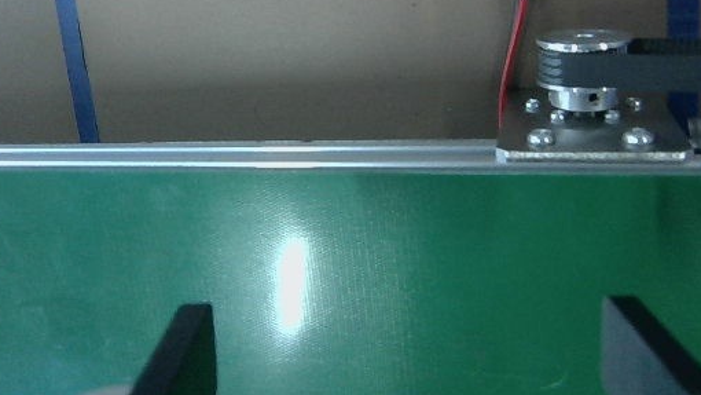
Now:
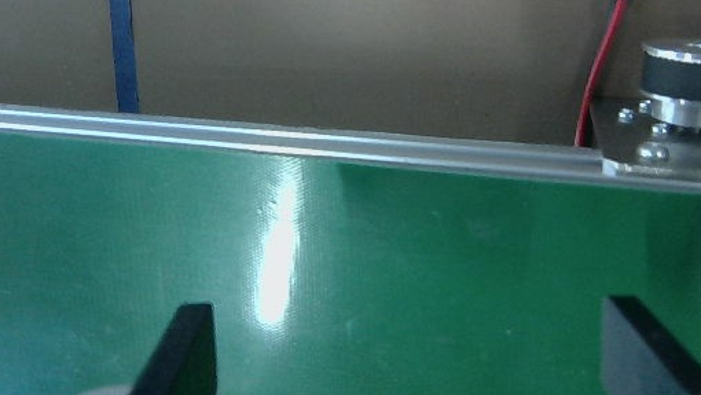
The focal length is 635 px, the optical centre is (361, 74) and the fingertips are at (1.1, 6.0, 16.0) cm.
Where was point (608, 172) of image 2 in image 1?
[500, 160]
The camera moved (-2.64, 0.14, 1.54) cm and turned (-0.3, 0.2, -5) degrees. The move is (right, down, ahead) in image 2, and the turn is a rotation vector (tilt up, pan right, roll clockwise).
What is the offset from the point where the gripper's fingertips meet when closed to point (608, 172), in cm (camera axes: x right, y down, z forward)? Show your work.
Match in image 1: (500, 160)
Lens distortion: small
Corrected for the turn = (500, 160) rotated by (0.3, -0.2, 5) degrees = (490, 168)
Parallax in x = 490 - 608 = -118 px
Pixels from centre = 490 - 361 = 129 px
Depth = (focal length × move right - pixels from centre × move ahead) / parallax = (635 × (-2.64) - 129 × 1.54) / (-118) = (-1676.4 - 198.66) / (-118) = -1875.06 / (-118) = 15.9 cm
Right of the camera = (x - centre x) × depth / focal length = (608 - 361) × 15.9 / 635 = 6.2 cm
Down from the camera = (y - centre y) × depth / focal length = (172 - 74) × 15.9 / 635 = 2.5 cm
From the fingertips = (right, down, depth) - fingertips = (6.2, 2.5, 15.9) - (1.1, 6.0, 16.0) = (5.1, -3.5, -0.1) cm
If I closed now, would that point be between the fingertips? no
